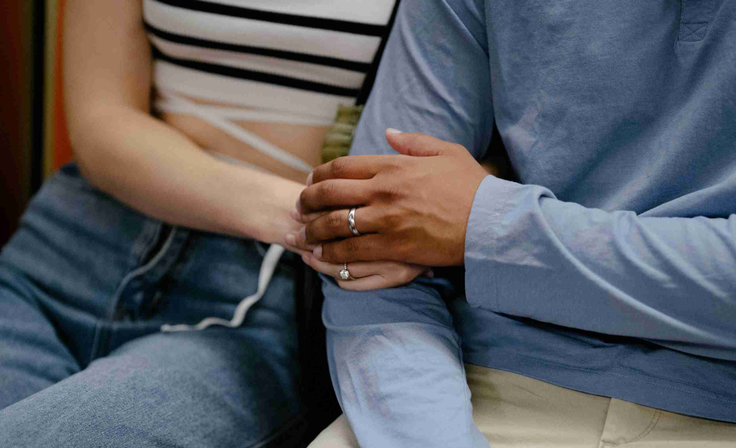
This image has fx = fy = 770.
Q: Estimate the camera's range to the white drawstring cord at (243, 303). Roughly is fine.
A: 63 cm.
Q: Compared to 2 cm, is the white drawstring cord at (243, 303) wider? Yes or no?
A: No.
